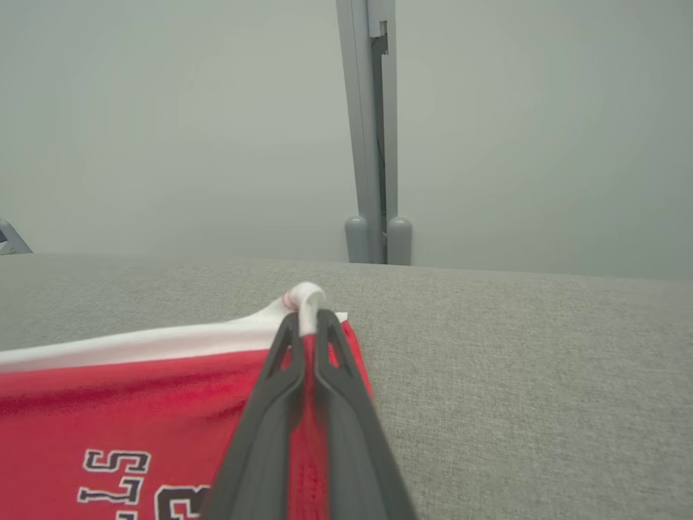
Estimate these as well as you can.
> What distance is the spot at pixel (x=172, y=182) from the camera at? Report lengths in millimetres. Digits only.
664
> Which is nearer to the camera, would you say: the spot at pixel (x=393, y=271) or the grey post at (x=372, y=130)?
spot at pixel (x=393, y=271)
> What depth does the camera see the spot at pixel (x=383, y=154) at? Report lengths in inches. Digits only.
22.5
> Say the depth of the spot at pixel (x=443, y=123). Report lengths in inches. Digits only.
19.9
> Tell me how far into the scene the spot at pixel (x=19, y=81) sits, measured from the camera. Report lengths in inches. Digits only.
23.6
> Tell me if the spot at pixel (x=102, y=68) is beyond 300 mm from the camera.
yes
